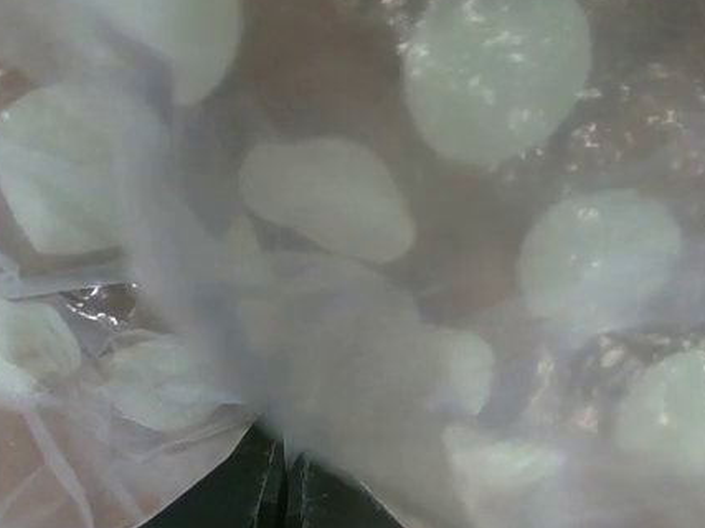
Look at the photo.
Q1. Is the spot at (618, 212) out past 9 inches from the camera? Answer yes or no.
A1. No.

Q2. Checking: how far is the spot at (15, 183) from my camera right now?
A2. 4.5 inches.

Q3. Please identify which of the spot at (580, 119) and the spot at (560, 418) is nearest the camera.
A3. The spot at (580, 119).

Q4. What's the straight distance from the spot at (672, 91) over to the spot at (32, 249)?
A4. 4.6 inches.

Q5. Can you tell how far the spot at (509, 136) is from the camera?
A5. 4.4 inches.

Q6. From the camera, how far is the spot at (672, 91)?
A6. 4.3 inches.

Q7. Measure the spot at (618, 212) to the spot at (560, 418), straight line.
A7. 1.8 inches.

